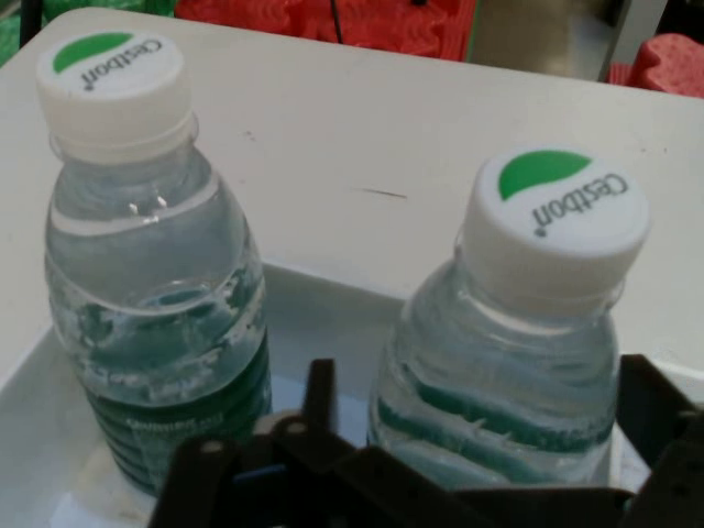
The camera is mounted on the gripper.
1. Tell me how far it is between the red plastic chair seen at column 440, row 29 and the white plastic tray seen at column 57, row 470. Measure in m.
0.549 metres
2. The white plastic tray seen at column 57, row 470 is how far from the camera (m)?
0.263 metres
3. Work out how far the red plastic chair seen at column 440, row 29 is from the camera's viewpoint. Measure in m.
0.664 metres
